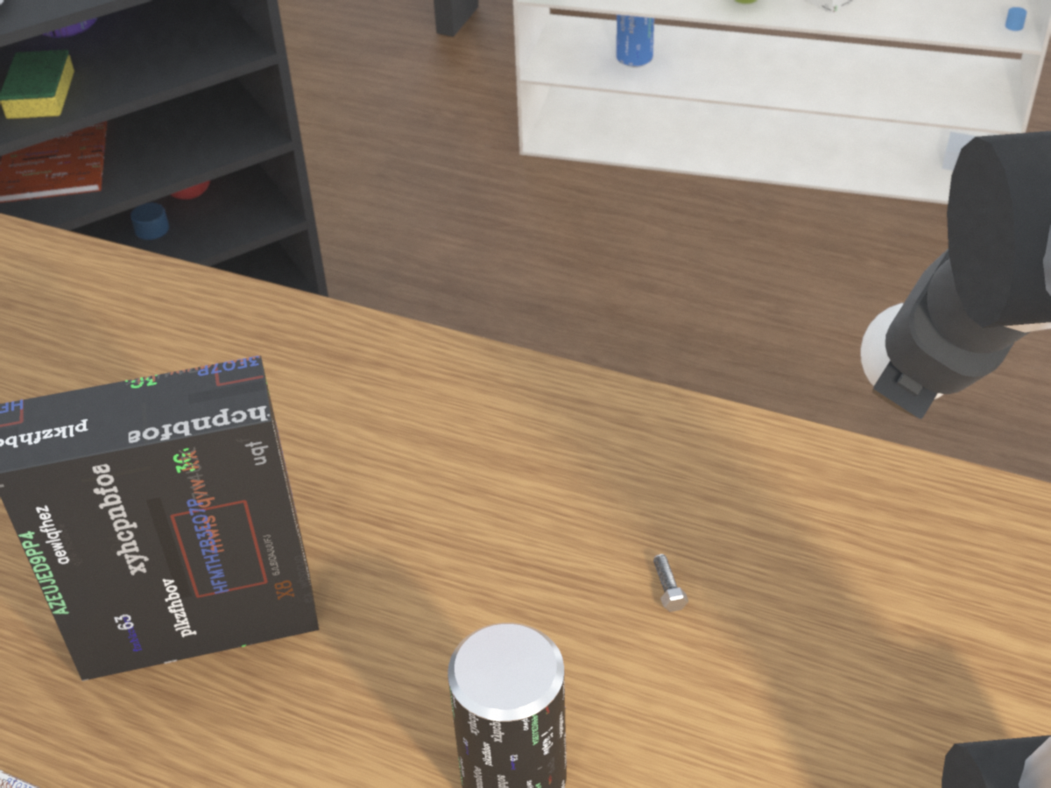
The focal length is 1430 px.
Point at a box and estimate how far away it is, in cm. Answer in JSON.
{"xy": [158, 516], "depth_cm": 86.3}
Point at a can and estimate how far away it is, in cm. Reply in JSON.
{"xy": [509, 708], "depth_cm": 78.6}
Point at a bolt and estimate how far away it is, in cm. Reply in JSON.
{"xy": [669, 586], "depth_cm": 97.9}
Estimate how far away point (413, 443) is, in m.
1.10
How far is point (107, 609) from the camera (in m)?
0.91
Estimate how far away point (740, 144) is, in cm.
262.2
